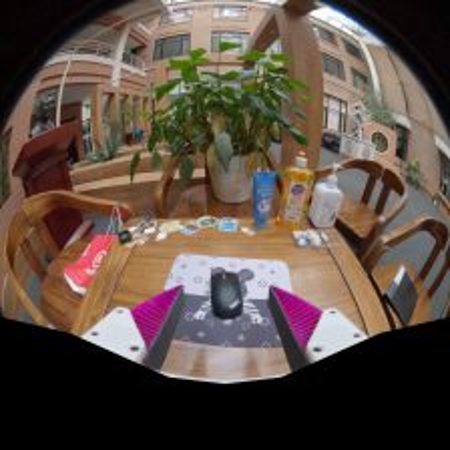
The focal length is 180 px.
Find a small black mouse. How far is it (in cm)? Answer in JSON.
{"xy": [228, 302], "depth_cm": 27.3}
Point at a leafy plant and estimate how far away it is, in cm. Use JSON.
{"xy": [213, 119], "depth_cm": 69.1}
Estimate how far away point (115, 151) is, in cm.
222.3
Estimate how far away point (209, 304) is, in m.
0.296
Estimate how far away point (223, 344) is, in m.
0.232
